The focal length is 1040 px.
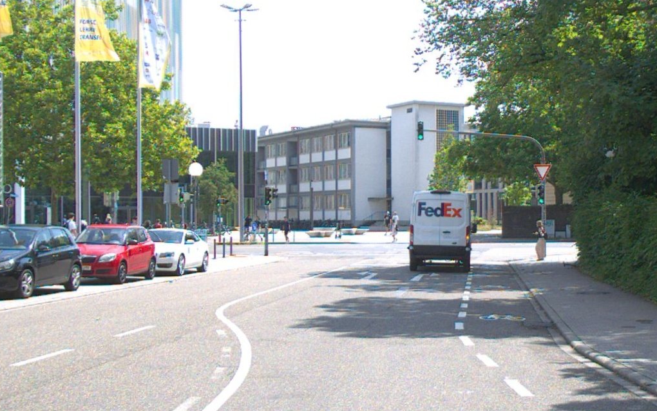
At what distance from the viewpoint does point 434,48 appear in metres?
35.0

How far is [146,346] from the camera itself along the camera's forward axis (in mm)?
13302

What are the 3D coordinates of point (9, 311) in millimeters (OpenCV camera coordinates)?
(-5897, 1880, 20041)

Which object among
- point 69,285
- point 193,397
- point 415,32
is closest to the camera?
point 193,397

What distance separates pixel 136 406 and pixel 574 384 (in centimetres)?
406

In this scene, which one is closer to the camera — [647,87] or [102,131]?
[647,87]

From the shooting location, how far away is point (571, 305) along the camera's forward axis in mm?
19007

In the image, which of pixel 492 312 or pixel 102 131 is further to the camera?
pixel 102 131

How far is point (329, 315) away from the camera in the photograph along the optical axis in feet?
57.6

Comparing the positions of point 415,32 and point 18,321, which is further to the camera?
point 415,32

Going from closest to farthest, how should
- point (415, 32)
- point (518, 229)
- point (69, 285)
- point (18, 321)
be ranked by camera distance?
1. point (18, 321)
2. point (69, 285)
3. point (415, 32)
4. point (518, 229)

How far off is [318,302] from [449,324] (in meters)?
4.96

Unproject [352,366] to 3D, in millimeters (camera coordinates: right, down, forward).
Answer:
(253, 1649, 11169)

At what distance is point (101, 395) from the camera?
30.4 ft

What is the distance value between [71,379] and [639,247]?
14.4 metres

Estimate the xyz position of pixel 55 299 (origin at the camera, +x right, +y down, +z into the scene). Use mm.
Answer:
(-5792, 1920, 22884)

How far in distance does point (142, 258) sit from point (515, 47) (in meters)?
12.8

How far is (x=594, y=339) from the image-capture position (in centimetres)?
1328

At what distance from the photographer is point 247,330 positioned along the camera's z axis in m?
15.1

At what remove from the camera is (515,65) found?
3250 cm

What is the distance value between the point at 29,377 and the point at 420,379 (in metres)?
3.86

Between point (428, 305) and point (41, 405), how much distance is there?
11599 mm

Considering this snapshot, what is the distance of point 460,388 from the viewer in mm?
9643
